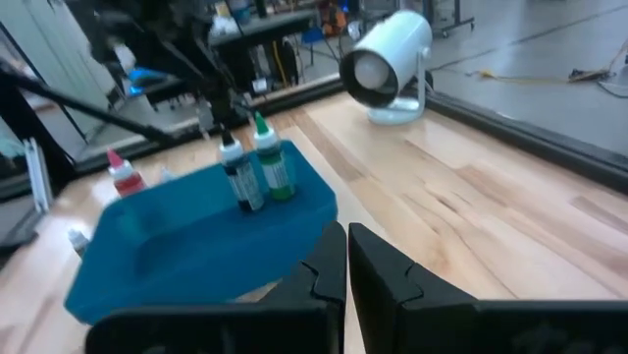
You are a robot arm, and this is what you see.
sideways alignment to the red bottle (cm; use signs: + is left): +26
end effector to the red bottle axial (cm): 30
